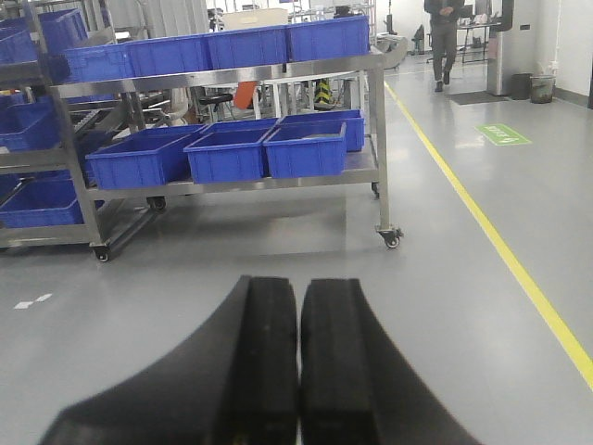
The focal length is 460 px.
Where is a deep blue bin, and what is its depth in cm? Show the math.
Pixel: (336, 37)
Opposite edges: (289, 44), (368, 34)
Span in pixels = sqrt((368 - 289)^2 + (44 - 34)^2) = 80 px
Actual span ≈ 32.8 cm
Distance from the camera = focal length * actual span / span in pixels = 460 * 32.8 / 80 = 188.6 cm
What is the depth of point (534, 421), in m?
1.165
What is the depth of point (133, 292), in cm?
204.4
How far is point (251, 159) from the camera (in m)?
2.023
